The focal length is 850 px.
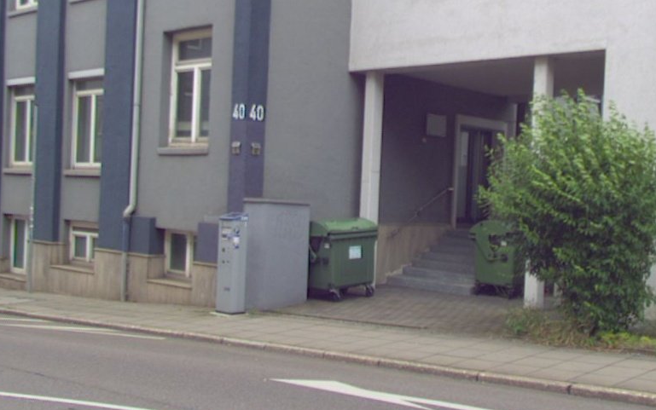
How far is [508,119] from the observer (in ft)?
70.2

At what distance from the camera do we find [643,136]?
1274 centimetres

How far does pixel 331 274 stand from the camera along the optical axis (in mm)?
15202

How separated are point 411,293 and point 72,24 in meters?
9.78

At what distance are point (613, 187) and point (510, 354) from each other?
2368 millimetres

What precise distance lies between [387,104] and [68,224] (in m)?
7.81

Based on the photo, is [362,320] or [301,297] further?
[301,297]

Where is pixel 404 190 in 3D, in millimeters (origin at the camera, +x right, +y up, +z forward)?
(1683, 302, 18423)

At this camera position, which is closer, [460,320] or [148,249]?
[460,320]

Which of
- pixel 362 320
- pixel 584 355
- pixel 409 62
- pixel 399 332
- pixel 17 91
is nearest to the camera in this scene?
pixel 584 355

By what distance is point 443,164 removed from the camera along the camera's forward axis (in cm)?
1944

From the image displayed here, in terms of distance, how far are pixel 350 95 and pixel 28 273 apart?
28.3 ft

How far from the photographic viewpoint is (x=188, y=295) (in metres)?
16.0

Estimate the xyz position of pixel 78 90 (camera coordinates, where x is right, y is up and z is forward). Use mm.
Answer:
(-5669, 2546, 19801)

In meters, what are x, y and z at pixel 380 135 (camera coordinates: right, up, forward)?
(1.08, 1.37, 17.05)

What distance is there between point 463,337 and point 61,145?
38.6ft

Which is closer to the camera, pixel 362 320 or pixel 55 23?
pixel 362 320

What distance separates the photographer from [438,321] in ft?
43.2

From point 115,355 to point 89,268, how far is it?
28.3 feet

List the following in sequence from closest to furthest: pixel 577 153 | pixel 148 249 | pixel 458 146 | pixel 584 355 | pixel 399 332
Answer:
pixel 584 355 < pixel 577 153 < pixel 399 332 < pixel 148 249 < pixel 458 146

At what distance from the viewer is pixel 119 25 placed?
58.7 ft

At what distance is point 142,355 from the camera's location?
10877 mm

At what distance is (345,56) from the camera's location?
16.9 metres
